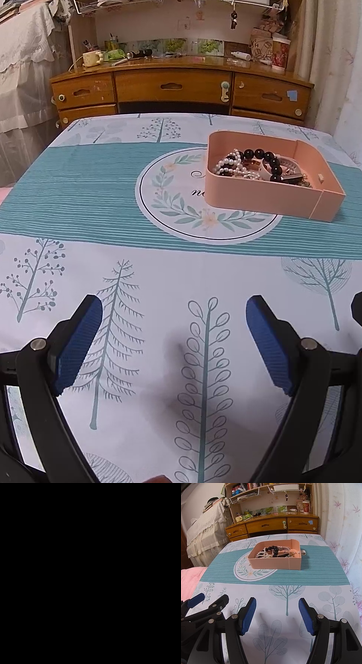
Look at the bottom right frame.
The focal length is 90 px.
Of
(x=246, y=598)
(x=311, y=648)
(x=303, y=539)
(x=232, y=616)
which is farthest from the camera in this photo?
(x=303, y=539)

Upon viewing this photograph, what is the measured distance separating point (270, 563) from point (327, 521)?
70.5cm

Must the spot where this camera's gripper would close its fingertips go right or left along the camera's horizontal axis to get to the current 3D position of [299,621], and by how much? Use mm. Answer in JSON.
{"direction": "right", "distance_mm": 52}

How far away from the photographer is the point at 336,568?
241mm

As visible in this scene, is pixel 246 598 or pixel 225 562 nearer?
pixel 246 598

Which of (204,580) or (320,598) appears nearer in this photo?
(320,598)

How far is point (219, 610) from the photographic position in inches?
4.17

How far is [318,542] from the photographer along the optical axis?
378 millimetres

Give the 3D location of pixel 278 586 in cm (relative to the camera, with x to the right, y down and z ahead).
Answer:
(2.0, 3.6, 23.8)

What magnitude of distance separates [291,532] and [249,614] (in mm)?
974

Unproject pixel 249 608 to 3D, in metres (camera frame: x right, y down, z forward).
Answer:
(-0.026, 0.041, 0.094)

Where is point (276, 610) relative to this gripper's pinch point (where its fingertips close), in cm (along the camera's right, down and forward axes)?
(0.3, 4.4, 6.3)

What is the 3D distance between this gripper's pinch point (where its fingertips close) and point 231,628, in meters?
0.082

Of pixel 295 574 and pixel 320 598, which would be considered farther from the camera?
pixel 295 574

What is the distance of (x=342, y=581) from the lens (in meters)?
0.201

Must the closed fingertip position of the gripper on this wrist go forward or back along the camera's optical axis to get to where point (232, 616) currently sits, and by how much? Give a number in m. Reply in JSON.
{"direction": "back", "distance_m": 0.052}

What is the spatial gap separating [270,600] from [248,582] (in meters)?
0.097

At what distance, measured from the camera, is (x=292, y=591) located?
0.218m

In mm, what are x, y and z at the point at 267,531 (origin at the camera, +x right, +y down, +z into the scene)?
(-46, -503, 928)

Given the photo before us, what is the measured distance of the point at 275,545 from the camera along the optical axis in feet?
1.172

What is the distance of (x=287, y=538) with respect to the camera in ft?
1.453

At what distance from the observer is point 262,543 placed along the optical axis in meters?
0.360

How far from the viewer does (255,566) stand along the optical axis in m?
0.298

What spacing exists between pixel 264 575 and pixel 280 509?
4.404ft

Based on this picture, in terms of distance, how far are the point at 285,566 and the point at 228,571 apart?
0.241 meters

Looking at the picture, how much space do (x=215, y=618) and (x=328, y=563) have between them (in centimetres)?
34.7

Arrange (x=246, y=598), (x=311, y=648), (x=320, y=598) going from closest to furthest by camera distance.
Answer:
(x=311, y=648) < (x=320, y=598) < (x=246, y=598)
